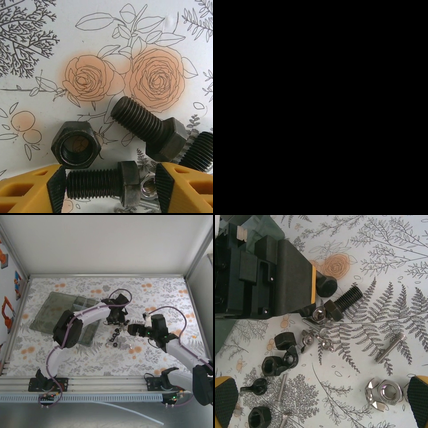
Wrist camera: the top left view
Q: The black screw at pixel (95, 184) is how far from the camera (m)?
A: Approximately 0.099 meters.
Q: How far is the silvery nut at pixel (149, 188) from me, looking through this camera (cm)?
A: Its depth is about 11.6 centimeters.
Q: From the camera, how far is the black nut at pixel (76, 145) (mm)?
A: 104 millimeters.
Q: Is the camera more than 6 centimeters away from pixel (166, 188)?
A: Yes.
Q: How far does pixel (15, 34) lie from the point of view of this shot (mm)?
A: It's 86 millimeters away.
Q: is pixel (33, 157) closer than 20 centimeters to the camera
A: Yes.
